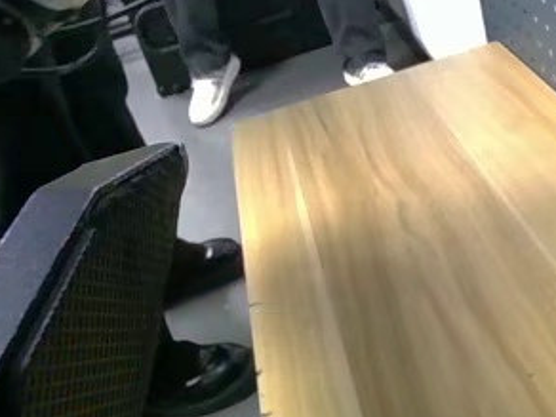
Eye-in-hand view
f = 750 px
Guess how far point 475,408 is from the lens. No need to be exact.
Its depth is about 0.39 m.
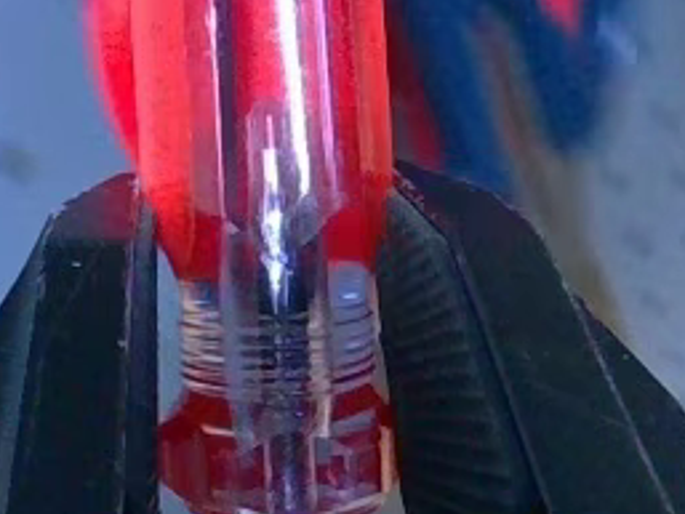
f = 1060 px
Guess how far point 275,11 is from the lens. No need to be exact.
Its depth is about 0.09 m.
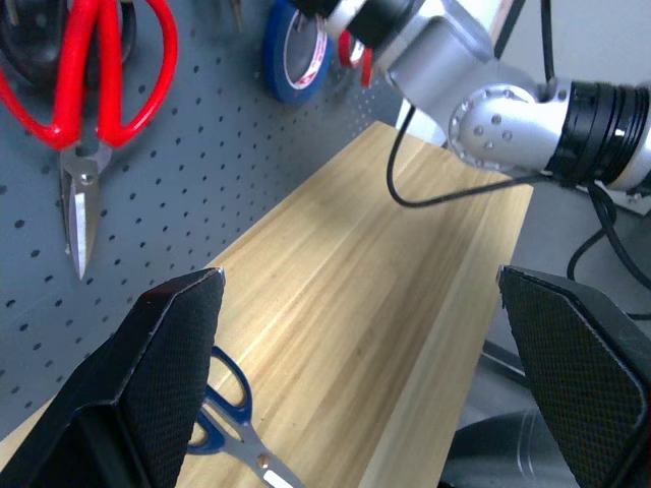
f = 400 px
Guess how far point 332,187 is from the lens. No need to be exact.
Its depth is about 0.54 m.
